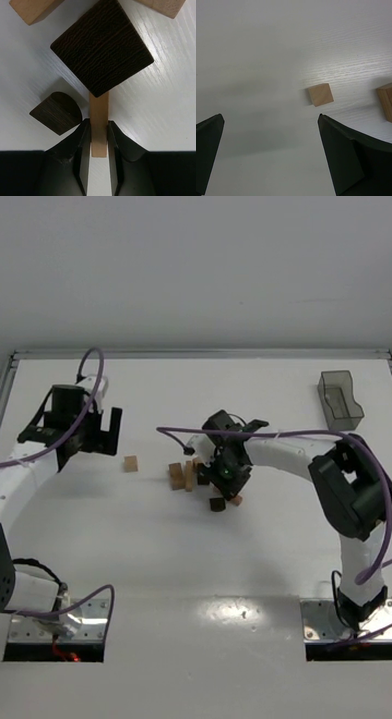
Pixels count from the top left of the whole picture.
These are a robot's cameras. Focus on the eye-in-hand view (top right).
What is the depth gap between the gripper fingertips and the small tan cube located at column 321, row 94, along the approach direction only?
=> Projected onto the approach axis, the distance from the fingertips to the small tan cube located at column 321, row 94 comes to 7.9 cm.
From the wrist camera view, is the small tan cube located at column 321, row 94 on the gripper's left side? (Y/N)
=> N
